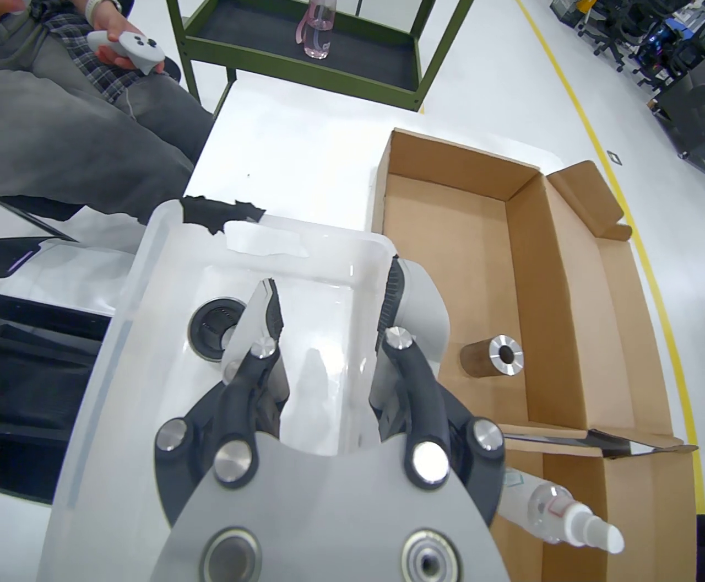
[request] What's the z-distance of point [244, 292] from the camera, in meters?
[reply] roughly 0.290 m
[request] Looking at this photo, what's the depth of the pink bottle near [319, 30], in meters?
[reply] roughly 0.698 m
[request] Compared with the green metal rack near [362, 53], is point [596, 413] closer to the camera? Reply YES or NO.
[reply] YES
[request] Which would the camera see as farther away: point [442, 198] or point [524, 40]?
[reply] point [524, 40]
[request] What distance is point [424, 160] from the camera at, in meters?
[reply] roughly 0.350 m
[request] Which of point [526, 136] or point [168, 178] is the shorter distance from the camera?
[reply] point [168, 178]
